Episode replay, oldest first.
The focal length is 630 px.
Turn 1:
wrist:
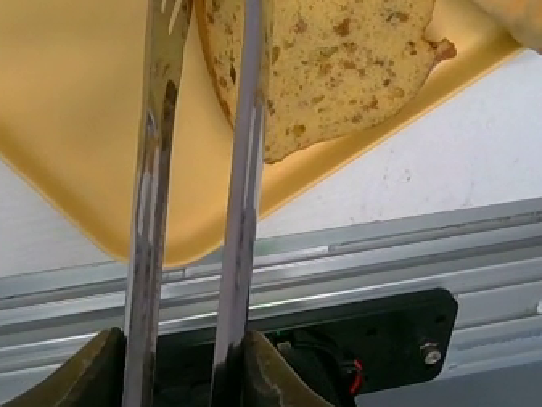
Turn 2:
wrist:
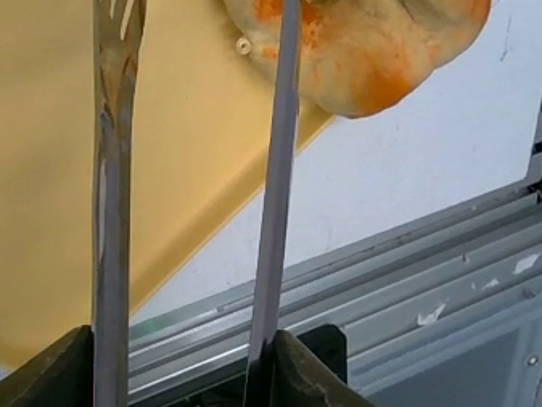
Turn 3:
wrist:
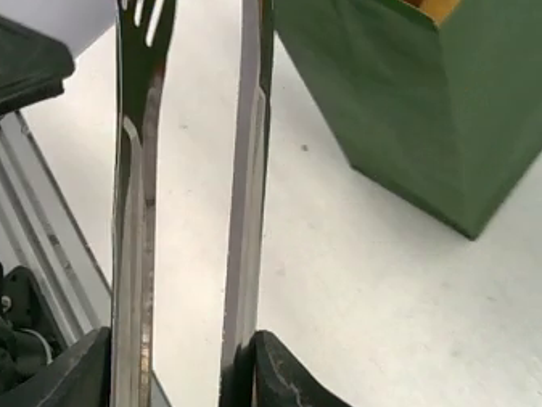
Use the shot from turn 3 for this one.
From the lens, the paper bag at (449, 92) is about 267 millimeters away.
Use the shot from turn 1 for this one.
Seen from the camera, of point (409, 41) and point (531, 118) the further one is point (531, 118).
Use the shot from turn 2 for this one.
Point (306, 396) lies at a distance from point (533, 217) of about 367 millimeters.
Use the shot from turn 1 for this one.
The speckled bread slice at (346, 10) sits 221 millimeters from the camera.
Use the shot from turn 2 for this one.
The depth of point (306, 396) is 100 millimeters.
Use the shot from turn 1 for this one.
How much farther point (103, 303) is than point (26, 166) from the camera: 65 millimeters.
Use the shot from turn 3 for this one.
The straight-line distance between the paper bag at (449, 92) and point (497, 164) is 140 millimeters.
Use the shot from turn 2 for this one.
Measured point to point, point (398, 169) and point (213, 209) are 107 millimeters apart.
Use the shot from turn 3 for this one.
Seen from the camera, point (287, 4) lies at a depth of 293 millimeters.
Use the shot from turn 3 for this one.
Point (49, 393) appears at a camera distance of 97 millimeters.
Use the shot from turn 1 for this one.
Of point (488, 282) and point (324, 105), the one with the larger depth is point (488, 282).
